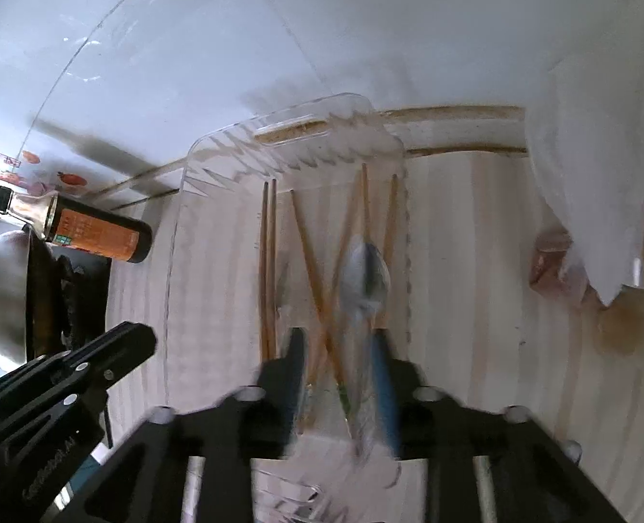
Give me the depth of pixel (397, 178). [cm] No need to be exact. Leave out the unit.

25

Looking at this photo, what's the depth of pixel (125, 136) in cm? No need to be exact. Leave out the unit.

25

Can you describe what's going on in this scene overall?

A black gripper is reaching over a clear, ridged-edge container holding wooden sticks and a metal spoon on a striped surface. A dark bottle with an orange label is on the left, and translucent plastic hangs on the right. A pale, shiny wall runs along the top of the view.

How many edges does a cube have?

Twelve edges

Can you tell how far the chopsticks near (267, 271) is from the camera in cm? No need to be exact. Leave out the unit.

28

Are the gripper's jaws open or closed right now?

The gripper's jaws are open.

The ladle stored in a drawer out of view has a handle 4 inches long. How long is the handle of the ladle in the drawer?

The ladle's handle is 4 inches long.

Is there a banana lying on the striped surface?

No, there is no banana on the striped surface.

